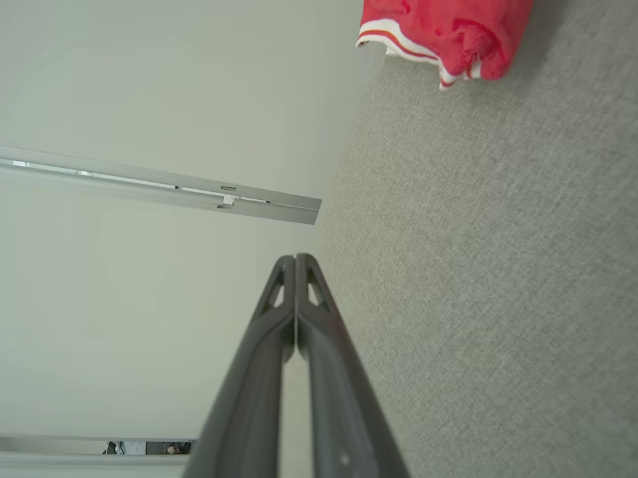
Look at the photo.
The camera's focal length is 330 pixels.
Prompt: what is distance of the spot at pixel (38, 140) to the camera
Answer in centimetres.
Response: 60.8

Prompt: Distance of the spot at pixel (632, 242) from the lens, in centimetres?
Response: 12.0

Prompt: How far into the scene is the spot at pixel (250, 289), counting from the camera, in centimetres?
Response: 91.0

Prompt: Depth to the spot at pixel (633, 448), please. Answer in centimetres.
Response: 11.1

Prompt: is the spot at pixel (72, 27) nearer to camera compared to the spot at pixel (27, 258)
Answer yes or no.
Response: Yes

